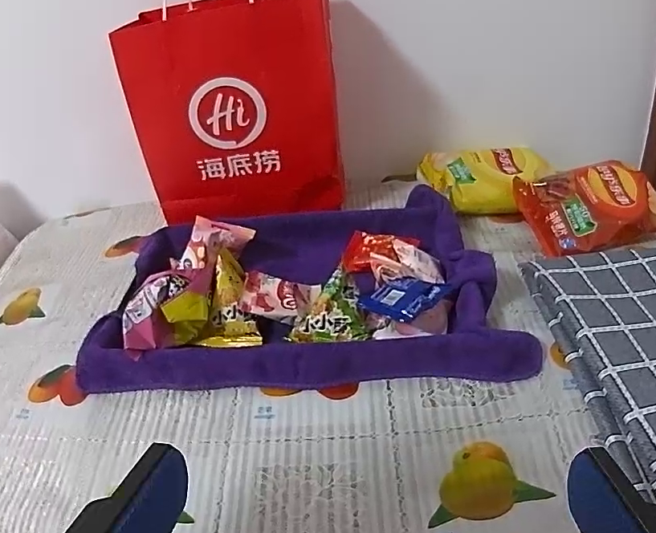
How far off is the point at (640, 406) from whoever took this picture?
11.3in

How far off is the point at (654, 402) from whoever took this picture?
11.4in

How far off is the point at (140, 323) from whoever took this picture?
15.3in

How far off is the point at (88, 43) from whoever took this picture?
22.1in

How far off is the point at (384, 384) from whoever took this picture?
14.9in

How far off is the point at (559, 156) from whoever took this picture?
26.0in

